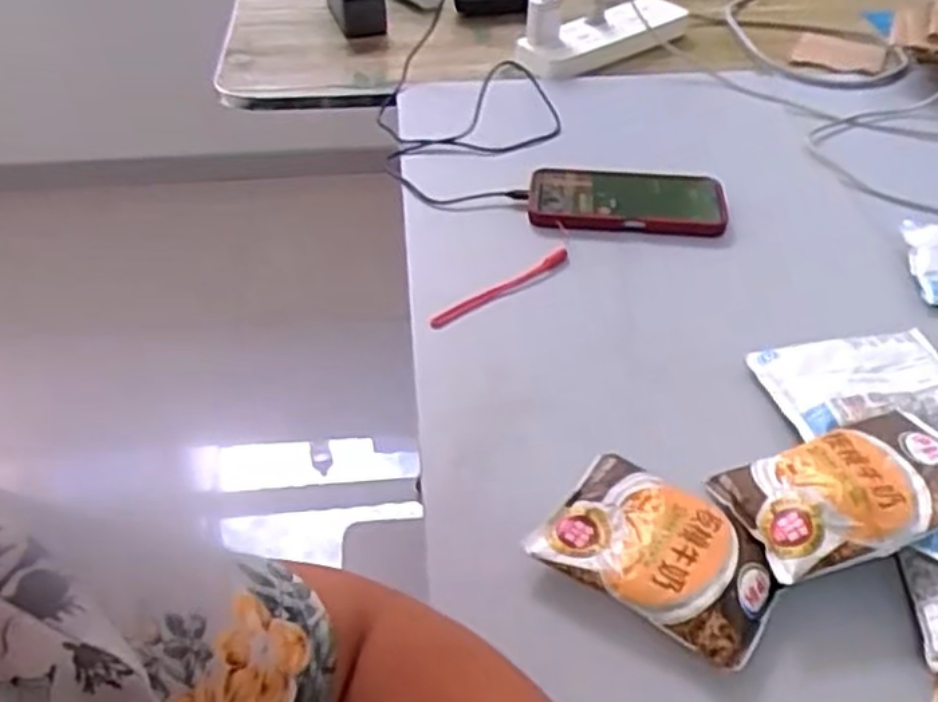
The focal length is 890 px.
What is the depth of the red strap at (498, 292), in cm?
68.7
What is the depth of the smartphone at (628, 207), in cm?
77.2
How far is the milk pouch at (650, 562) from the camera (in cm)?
48.5
